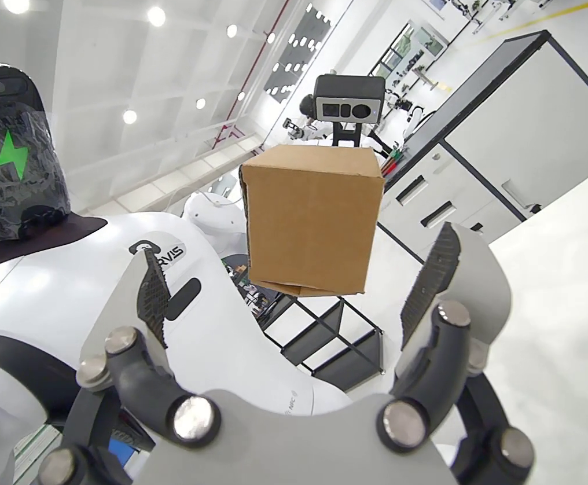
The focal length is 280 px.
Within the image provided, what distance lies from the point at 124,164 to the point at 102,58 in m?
1.776

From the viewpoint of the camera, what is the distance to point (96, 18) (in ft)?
11.299

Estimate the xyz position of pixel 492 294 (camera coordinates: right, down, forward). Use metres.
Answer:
(0.056, 0.015, 0.077)

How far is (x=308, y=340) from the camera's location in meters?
1.937

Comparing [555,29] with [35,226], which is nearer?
[35,226]

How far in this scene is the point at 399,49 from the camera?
5.660m

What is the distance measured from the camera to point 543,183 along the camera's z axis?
0.822m

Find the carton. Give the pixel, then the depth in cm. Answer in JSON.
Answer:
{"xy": [311, 219], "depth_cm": 16.1}

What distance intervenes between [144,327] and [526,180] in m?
1.109

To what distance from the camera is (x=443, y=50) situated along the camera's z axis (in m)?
5.367

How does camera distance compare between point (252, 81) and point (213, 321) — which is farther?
point (252, 81)

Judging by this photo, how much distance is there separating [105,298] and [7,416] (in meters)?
0.140

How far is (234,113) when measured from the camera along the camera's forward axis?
274.69 inches

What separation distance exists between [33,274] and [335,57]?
7456mm

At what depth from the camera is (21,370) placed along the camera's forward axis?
0.895 feet

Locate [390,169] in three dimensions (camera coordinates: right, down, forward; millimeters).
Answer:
(378, -292, 1111)

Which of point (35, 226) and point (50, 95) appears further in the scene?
point (50, 95)

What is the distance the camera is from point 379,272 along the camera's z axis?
2940mm
